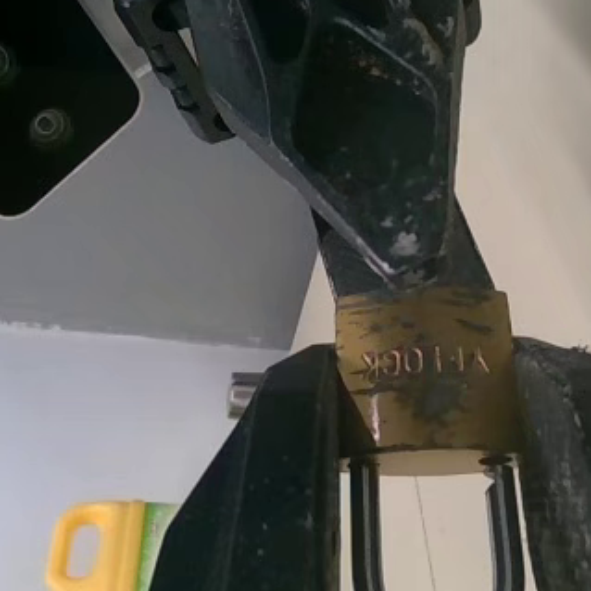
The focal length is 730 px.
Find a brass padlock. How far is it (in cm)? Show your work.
Location: (427, 375)
Edges: (339, 375), (509, 367)
Span in pixels = √((509 − 339)² + (375 − 367)²) = 170 px
True span ≈ 2.1 cm
Distance = focal length × true span ÷ span in pixels = 730 × 2.1 ÷ 170 = 9.0 cm
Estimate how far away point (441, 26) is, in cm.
7.8
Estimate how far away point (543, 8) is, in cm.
29.9
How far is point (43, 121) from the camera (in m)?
0.149
